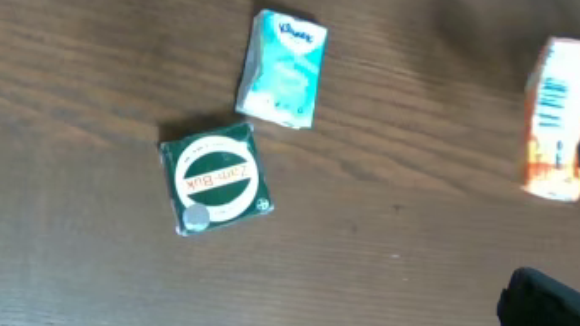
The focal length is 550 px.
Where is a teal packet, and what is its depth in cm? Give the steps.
Location: (284, 56)
Edges: (272, 120), (295, 17)
Span in pixels = √((295 − 272)² + (120 − 17)²) = 106 px
Actual span ≈ 7.5 cm
Distance from the camera = focal length × actual span / span in pixels = 550 × 7.5 / 106 = 38.9 cm
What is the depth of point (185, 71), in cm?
39.7
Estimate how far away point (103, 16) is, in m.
0.392
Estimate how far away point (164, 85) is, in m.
0.392
